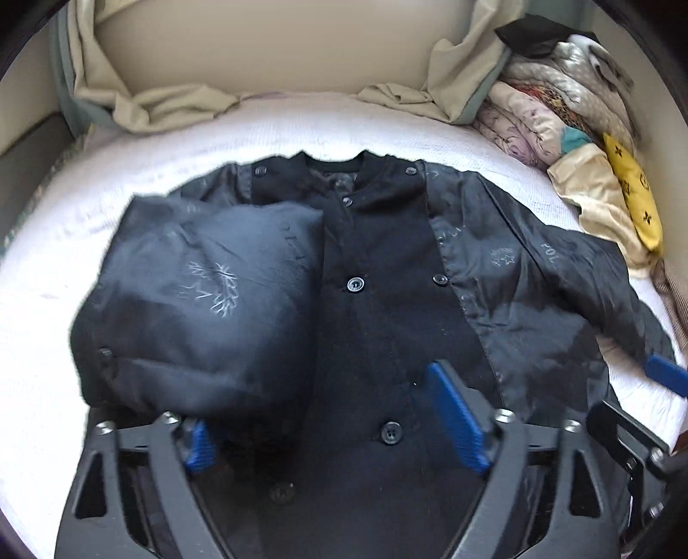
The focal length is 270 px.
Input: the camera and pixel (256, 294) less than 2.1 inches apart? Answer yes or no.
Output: No
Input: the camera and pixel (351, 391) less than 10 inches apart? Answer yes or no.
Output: Yes
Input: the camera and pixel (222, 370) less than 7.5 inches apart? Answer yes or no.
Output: Yes
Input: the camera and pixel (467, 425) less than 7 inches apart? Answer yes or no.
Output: Yes
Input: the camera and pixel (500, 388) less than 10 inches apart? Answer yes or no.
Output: Yes
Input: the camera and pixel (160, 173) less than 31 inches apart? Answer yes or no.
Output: Yes
